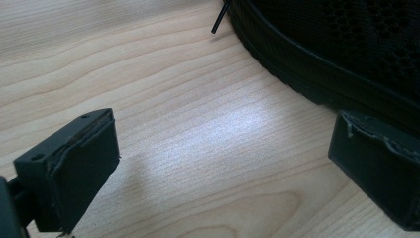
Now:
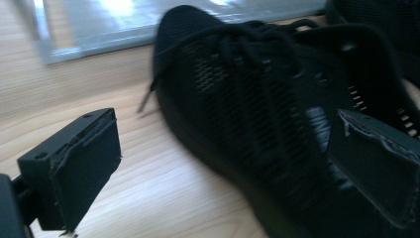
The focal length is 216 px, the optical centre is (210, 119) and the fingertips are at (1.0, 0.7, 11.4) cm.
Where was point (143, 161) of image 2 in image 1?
[219, 91]
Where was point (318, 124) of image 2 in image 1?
out of view
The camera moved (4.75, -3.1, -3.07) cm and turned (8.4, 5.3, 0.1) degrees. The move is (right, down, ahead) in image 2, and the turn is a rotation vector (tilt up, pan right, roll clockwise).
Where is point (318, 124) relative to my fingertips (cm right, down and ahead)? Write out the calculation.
Same point in image 1: out of view, so can't triangulate
Depth ≈ 14.0 cm
Right of the camera = (x − centre x) × depth ÷ focal length = (318 − 210) × 14.0 ÷ 216 = 7.0 cm
Down from the camera = (y − centre y) × depth ÷ focal length = (124 − 119) × 14.0 ÷ 216 = 0.3 cm
From the fingertips = (right, down, depth) − fingertips = (7.0, 0.3, 14.0) − (1.0, 0.7, 11.4) = (6.0, -0.4, 2.6) cm
Would the fingertips close on that exact spot? no
